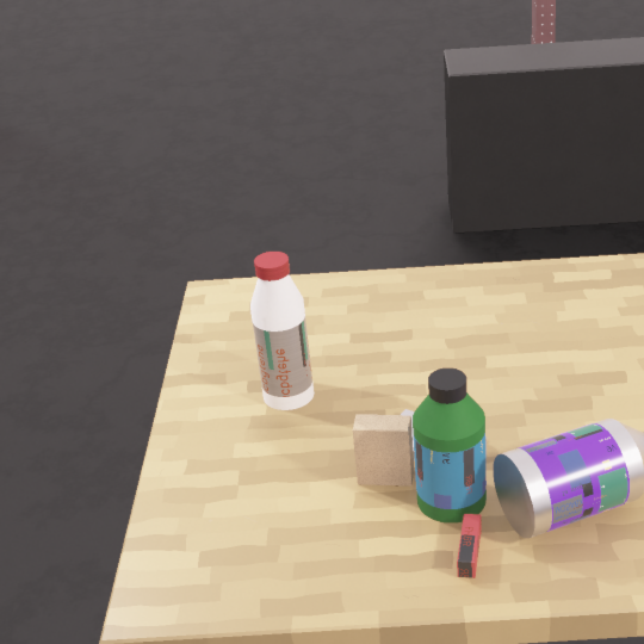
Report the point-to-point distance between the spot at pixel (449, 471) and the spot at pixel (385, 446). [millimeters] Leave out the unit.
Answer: 71
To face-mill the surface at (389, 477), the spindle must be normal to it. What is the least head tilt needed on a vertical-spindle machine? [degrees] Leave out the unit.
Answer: 90
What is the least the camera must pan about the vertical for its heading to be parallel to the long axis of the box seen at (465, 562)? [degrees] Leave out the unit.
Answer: 15
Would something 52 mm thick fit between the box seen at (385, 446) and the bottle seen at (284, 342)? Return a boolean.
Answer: true
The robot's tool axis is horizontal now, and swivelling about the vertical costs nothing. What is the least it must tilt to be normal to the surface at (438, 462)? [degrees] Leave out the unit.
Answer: 0
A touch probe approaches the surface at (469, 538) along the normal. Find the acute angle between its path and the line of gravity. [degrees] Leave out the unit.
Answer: 0
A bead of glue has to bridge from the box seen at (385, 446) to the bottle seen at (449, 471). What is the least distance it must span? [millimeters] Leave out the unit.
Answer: 9
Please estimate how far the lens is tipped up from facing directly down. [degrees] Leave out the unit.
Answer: 58
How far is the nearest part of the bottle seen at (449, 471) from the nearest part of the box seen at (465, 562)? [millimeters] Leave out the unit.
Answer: 9
